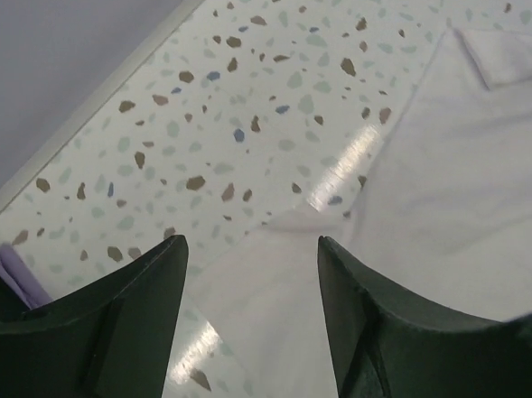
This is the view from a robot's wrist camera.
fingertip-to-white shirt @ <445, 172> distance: 29.5 cm
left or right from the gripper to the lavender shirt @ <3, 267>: Left
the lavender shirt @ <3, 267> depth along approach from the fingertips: 9.7 cm
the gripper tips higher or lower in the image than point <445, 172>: Lower
